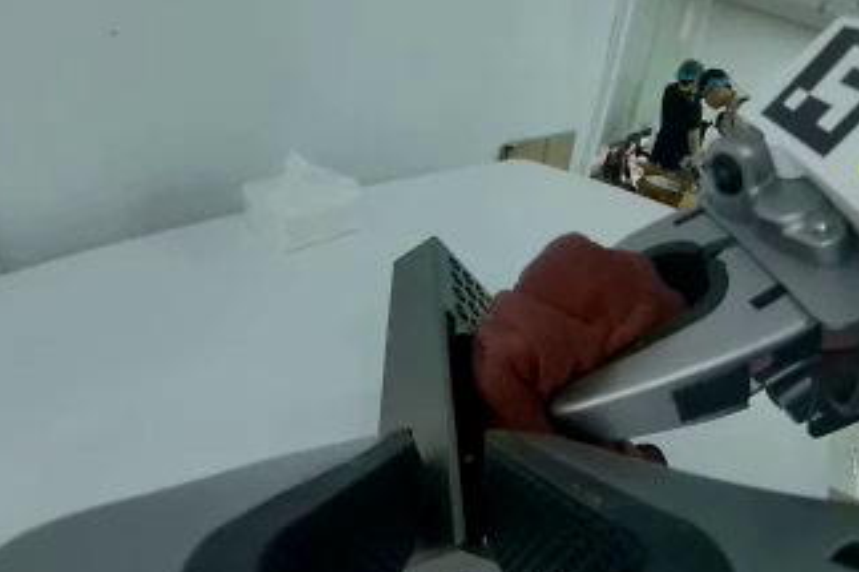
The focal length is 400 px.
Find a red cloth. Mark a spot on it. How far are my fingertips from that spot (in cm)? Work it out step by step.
Where the fingertips would meet: at (474, 427), depth ≈ 11.0 cm
Red cloth: at (583, 299), depth ≈ 13.7 cm
Forward = object depth − fingertip depth = 13.7 − 11.0 = 2.7 cm
Right of the fingertips ≈ 4.1 cm
Down from the fingertips ≈ -3.3 cm
Distance = √(forward² + right² + down²) = √(2.7² + 4.1² + (-3.3)²) = 5.9 cm
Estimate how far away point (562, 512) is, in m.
0.070
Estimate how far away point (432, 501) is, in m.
0.100
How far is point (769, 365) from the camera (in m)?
0.110
